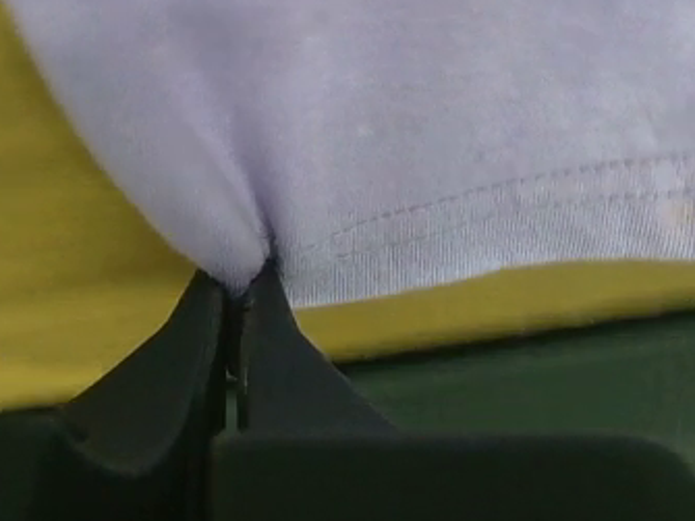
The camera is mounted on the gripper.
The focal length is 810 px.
What's the depth to point <100, 198>?

135 mm

Report the depth difference of point <517, 233> with respect to point <40, 42>.

39 mm

What's the distance to point <125, 229> from the camera position?

141 mm

For this image, is the camera closer to point <316, 75> or not, when compared with point <94, 316>? Write 1 for yes and 0 for no.

1

what is distance of point <322, 266> to the camera

150 mm

